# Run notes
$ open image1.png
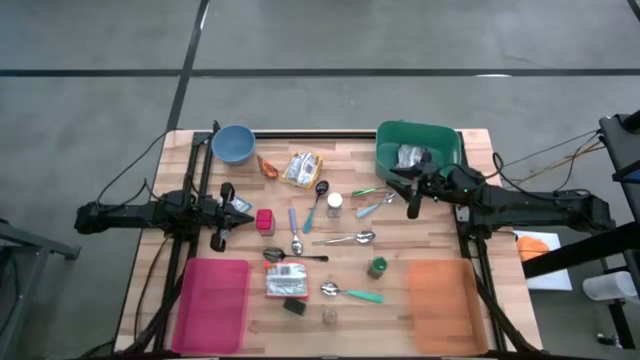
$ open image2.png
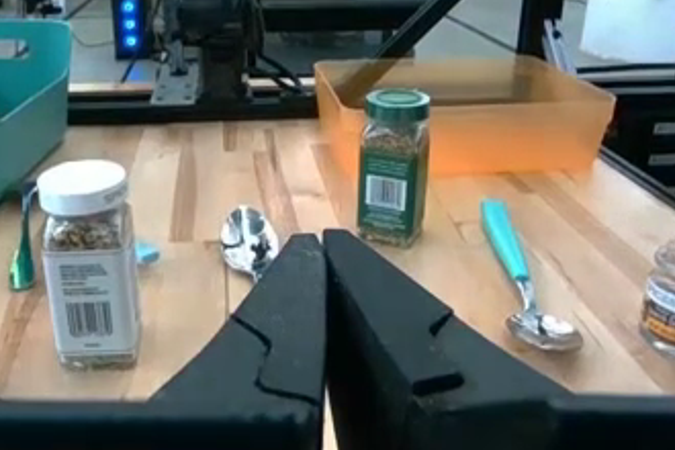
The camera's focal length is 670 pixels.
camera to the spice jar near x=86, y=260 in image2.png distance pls 336 millimetres
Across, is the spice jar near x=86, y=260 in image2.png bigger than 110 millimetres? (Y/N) N
